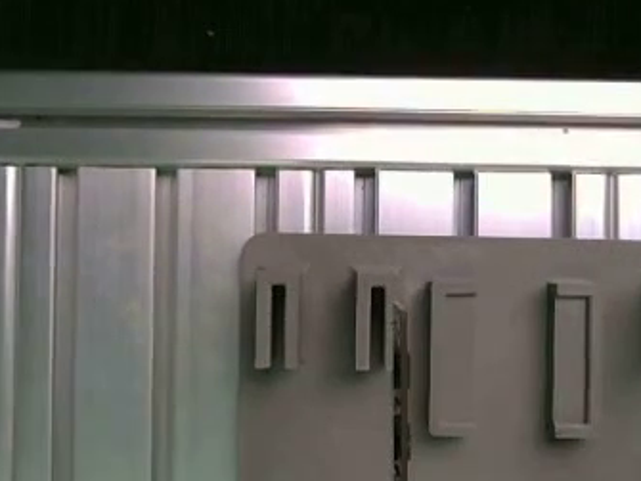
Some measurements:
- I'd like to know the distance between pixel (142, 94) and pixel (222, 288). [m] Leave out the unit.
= 0.083
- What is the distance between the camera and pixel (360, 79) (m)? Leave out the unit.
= 0.302
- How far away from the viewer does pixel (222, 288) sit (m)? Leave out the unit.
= 0.302
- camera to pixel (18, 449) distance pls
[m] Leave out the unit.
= 0.303
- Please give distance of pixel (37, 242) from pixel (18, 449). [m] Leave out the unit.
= 0.082
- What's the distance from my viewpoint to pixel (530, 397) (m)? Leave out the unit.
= 0.292
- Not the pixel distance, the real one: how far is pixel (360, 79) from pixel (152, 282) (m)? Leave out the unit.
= 0.115
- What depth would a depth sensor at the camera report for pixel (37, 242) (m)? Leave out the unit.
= 0.305
